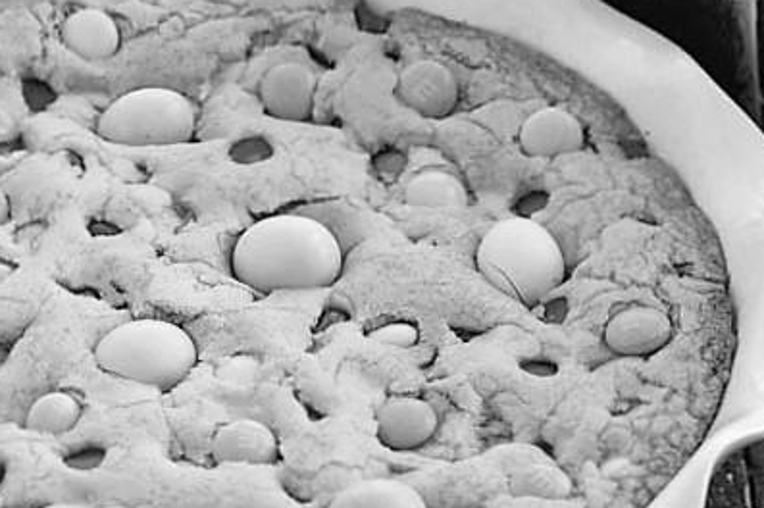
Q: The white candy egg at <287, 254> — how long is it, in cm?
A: 2 cm
